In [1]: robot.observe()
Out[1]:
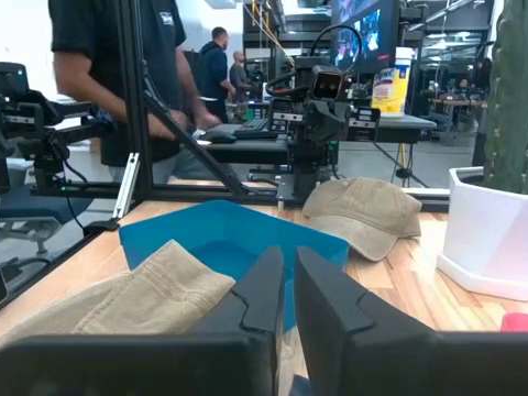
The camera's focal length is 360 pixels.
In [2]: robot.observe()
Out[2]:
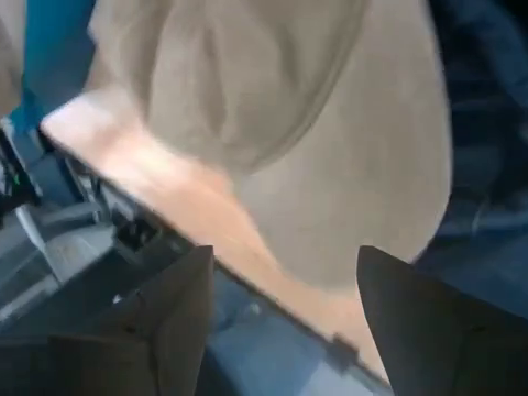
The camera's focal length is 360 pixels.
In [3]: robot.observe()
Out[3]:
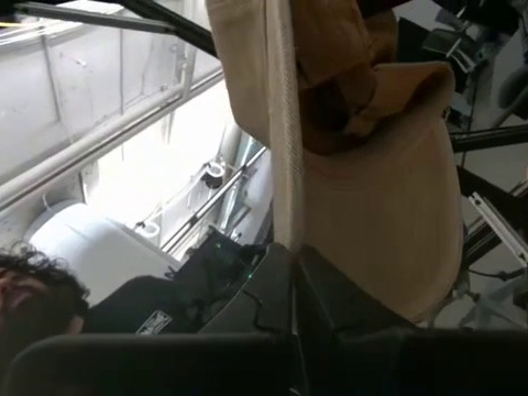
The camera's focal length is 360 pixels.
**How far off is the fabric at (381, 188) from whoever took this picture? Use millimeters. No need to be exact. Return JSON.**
{"estimate_mm": 164}

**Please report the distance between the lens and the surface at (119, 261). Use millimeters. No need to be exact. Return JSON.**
{"estimate_mm": 2880}

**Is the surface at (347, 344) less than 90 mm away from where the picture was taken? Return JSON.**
{"estimate": true}

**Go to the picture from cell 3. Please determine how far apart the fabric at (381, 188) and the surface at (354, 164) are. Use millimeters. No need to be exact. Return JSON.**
{"estimate_mm": 16}

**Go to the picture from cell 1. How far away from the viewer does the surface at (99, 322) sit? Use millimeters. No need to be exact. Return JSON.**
{"estimate_mm": 229}

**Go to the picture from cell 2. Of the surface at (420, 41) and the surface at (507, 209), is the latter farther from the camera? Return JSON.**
{"estimate": true}

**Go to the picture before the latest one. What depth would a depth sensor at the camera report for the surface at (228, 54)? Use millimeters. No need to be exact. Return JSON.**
{"estimate_mm": 129}

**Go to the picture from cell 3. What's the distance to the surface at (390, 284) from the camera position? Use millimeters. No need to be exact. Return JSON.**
{"estimate_mm": 155}

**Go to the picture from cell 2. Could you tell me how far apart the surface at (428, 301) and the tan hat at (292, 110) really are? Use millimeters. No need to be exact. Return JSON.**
{"estimate_mm": 81}

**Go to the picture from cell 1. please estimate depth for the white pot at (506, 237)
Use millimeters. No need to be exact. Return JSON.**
{"estimate_mm": 425}

